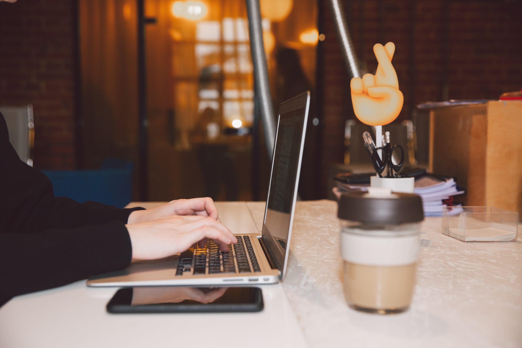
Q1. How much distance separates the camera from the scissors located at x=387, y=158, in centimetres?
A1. ~96.1 centimetres

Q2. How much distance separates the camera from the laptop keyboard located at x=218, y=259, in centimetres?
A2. ~79.4 centimetres

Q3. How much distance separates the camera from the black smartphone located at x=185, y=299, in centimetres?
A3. ~66.6 centimetres

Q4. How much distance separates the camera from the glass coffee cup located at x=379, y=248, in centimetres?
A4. ~62.3 centimetres

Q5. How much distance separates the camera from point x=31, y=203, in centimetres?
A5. ~94.7 centimetres

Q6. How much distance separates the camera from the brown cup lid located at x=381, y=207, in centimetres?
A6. ~61.3 centimetres

